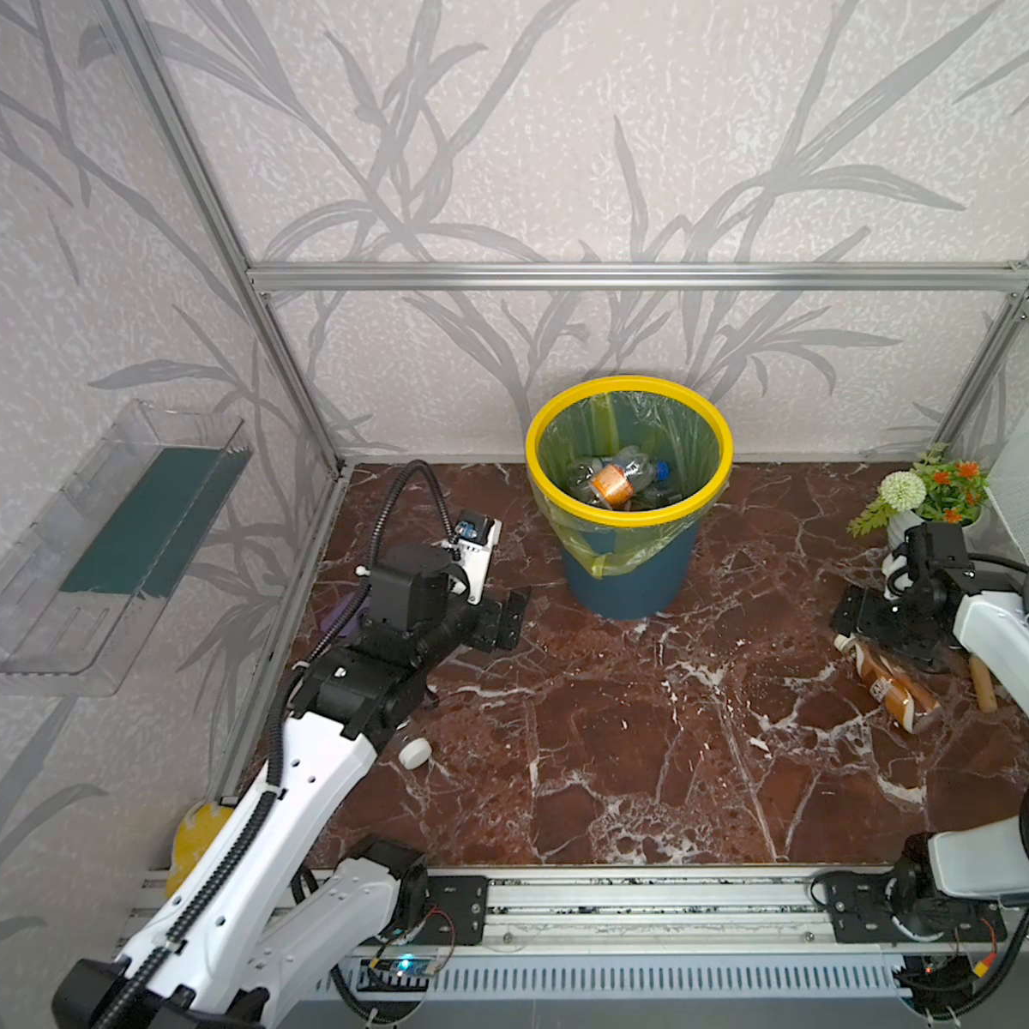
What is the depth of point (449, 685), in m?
0.94
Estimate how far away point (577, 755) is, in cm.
87.7
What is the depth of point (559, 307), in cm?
103.9
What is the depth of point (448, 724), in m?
0.91
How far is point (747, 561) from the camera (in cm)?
109.6
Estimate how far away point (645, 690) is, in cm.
93.7
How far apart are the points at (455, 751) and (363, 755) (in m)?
0.41
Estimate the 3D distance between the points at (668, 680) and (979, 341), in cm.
78.9
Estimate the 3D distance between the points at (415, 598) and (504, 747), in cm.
42.3
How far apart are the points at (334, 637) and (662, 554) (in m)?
0.40
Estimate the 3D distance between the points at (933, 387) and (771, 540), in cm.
42.3
